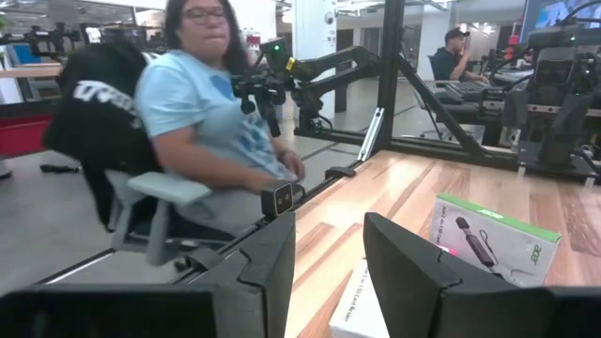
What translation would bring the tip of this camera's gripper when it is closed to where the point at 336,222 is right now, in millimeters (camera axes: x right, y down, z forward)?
(43, 59, 360)

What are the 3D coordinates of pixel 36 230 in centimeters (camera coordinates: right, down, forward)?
(-162.0, 36.2, 184.5)

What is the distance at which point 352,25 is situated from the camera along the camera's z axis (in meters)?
4.32

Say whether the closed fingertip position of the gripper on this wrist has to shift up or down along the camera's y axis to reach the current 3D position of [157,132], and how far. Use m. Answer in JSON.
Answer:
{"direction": "up", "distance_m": 0.099}

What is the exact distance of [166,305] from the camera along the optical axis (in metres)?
0.04

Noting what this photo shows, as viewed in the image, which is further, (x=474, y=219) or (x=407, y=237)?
(x=474, y=219)

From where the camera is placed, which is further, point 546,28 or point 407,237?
point 546,28

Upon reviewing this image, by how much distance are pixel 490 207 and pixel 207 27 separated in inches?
29.17

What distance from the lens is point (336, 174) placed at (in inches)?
25.39

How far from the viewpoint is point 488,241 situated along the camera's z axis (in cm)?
31.4

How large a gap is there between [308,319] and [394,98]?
0.61m

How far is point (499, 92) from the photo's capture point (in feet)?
1.73

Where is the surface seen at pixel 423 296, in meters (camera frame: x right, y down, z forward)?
(0.026, 0.027, 0.065)

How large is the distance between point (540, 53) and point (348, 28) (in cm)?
427.4

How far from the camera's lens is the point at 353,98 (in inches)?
181.77

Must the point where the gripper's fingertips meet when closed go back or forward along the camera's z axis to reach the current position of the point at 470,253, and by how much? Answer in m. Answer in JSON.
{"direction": "forward", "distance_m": 0.222}

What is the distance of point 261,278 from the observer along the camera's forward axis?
0.06 metres

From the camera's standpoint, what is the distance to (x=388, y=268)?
84 mm

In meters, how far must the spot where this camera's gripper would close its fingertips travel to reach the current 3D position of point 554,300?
0.08

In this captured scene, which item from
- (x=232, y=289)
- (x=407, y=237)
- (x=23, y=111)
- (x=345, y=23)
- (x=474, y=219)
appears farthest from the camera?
(x=345, y=23)

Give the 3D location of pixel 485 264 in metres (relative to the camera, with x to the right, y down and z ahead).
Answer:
(0.194, 0.098, 0.319)

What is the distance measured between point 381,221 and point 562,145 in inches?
27.77

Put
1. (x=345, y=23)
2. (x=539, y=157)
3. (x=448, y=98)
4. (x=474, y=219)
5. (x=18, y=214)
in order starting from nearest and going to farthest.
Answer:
(x=474, y=219)
(x=539, y=157)
(x=448, y=98)
(x=18, y=214)
(x=345, y=23)

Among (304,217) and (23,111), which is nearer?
(304,217)

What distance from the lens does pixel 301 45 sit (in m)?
3.58

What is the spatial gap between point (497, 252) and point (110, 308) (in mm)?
359

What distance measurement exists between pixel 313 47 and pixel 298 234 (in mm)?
3519
